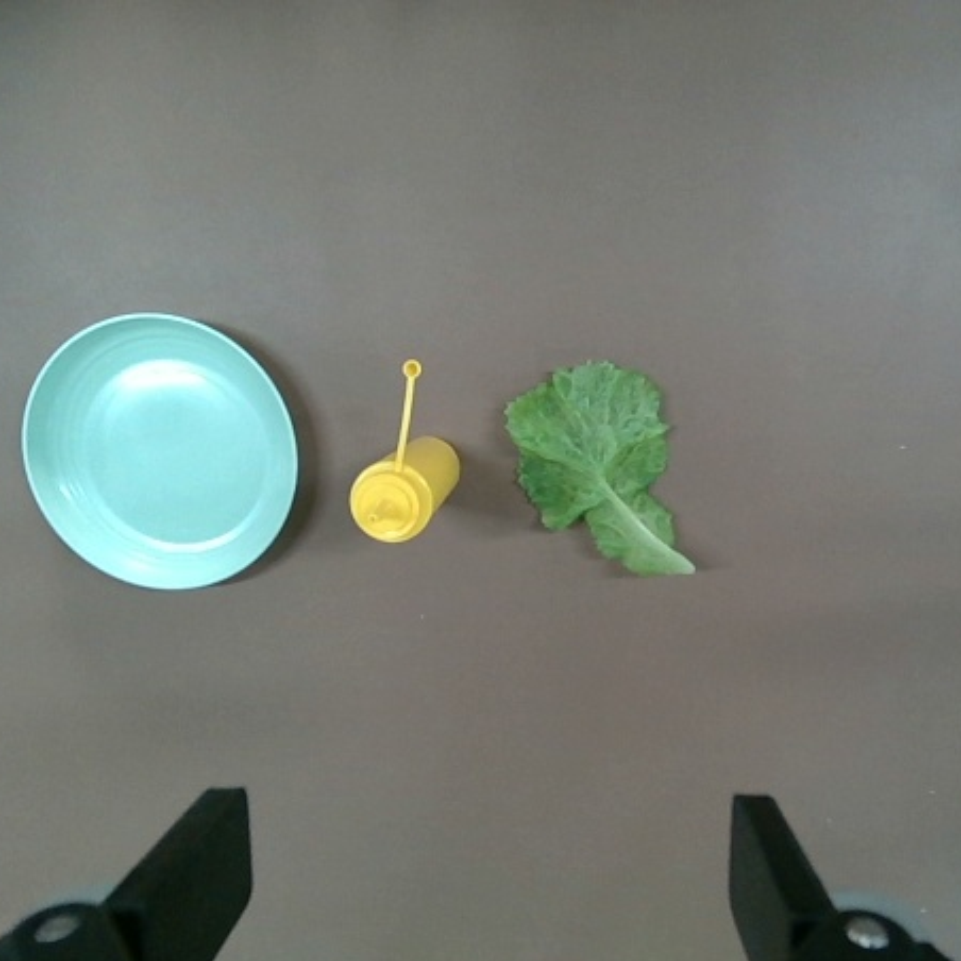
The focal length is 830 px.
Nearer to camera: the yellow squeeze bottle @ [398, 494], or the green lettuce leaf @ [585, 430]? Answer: the yellow squeeze bottle
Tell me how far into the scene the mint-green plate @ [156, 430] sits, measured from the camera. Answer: 60.3 centimetres
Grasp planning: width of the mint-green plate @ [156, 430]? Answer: 20.0 centimetres
